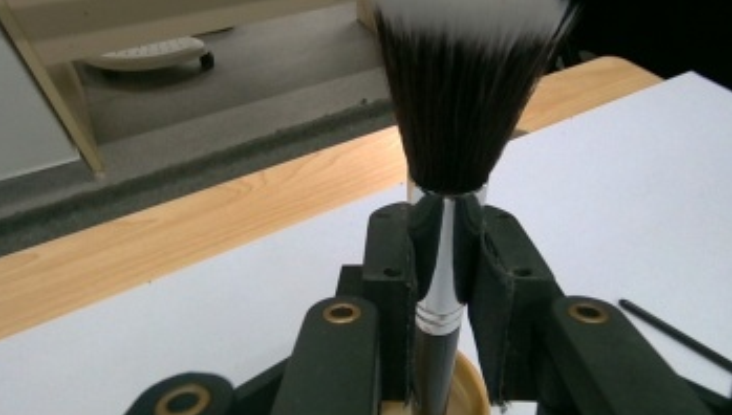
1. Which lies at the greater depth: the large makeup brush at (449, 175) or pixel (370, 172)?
pixel (370, 172)
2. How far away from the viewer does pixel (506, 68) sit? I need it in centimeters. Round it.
7 cm
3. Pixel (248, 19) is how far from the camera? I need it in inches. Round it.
52 in
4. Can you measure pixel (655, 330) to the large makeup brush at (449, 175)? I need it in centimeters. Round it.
28 cm
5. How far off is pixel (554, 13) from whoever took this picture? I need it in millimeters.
64 mm
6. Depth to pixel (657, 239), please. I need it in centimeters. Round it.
33 cm
